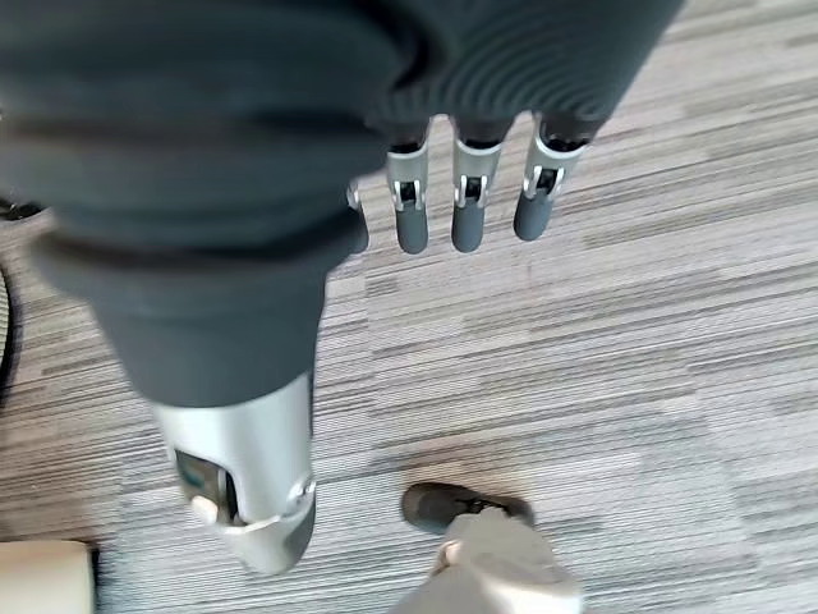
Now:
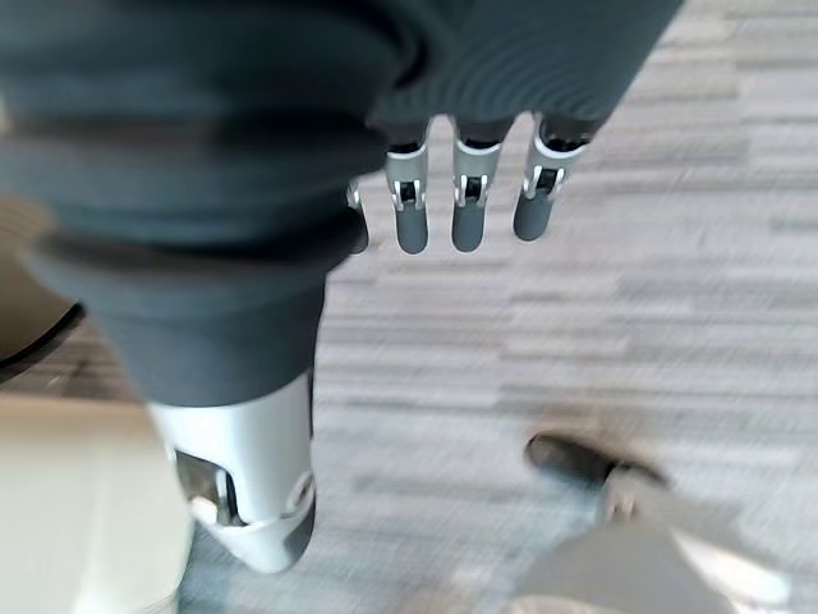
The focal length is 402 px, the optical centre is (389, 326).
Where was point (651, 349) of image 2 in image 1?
[500, 380]
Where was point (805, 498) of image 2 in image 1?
[664, 499]
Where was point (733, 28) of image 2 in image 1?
hidden
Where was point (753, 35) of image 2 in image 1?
hidden
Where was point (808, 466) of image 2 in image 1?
[660, 467]
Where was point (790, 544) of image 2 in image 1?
[658, 548]
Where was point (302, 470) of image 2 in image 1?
on the gripper
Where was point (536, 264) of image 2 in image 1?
[389, 317]
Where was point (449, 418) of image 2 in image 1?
[330, 484]
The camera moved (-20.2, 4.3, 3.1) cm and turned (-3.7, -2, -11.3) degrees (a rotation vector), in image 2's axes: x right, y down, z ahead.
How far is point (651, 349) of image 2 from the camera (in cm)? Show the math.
In image 1: (500, 380)
Lens distortion: small
Corrected for the turn = (500, 380) rotated by (3.7, 2, 11.3) degrees = (504, 376)
Parallax in x = 504 - 651 = -147 px
Pixels from centre = 504 - 389 = 115 px
Depth = (focal length · move right - pixels from centre · move ahead) / parallax = (402 · (-20.2) - 115 · 3.1) / (-147) = (-8120.4 - 356.5) / (-147) = -8476.9 / (-147) = 57.7 cm
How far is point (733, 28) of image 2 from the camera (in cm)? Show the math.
In image 1: hidden, so can't triangulate
Depth by eye ≈ 67.7 cm
